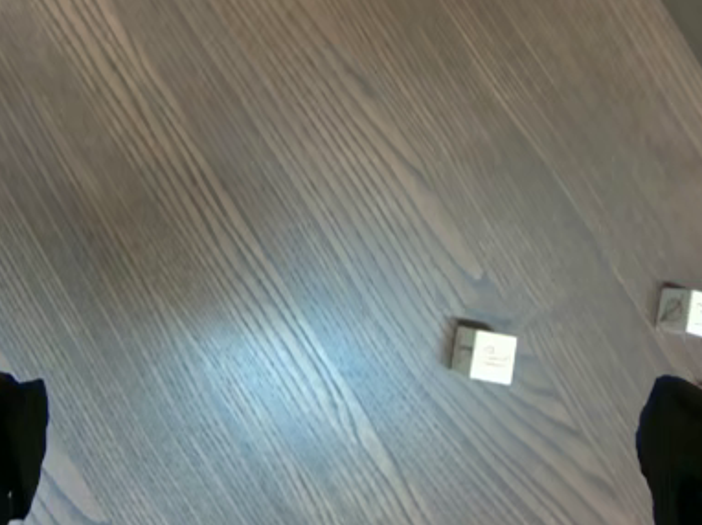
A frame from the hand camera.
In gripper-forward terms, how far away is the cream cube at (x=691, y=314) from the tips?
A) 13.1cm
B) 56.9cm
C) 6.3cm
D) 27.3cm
D) 27.3cm
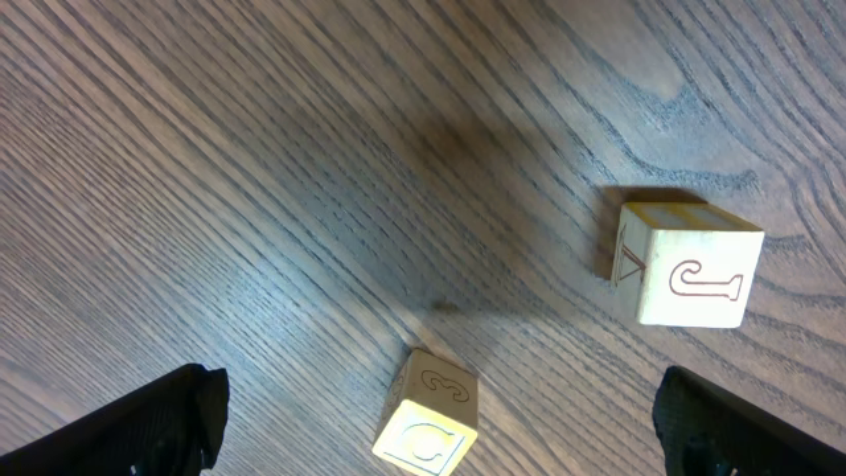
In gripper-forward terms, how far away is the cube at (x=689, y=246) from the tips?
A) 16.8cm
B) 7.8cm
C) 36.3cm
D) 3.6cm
D) 3.6cm
